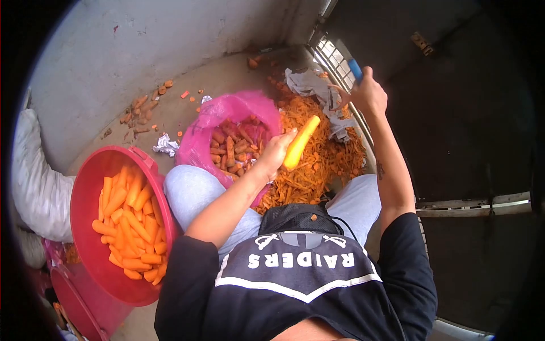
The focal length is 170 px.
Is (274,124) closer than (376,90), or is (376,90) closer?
(376,90)

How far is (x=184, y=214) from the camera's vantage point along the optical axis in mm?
337

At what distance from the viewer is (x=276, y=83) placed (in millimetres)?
1022

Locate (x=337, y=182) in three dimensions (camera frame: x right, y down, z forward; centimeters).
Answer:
(35.8, 2.2, 103.3)

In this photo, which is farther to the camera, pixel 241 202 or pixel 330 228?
pixel 330 228

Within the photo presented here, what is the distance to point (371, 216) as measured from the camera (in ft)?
1.673

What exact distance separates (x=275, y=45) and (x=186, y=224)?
1.392m

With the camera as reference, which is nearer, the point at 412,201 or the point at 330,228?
the point at 412,201

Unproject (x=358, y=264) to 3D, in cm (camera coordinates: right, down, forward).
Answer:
(11.9, 12.8, 21.7)

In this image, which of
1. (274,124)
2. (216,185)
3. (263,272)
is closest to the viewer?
(263,272)

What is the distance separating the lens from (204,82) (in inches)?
36.10

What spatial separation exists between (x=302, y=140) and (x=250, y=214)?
243mm

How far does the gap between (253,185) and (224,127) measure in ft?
2.136

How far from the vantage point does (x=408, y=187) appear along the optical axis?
0.278 meters

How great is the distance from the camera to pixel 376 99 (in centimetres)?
31.0

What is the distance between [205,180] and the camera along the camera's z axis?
37.2cm

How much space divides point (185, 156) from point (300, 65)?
1.099 meters

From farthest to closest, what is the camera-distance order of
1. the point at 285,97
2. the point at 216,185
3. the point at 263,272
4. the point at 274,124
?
the point at 285,97 → the point at 274,124 → the point at 216,185 → the point at 263,272

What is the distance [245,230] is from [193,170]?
0.625 feet

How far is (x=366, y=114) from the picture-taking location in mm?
329

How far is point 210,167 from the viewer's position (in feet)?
2.049

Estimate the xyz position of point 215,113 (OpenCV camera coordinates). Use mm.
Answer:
(-233, -241, 576)

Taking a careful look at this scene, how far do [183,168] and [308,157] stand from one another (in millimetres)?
631
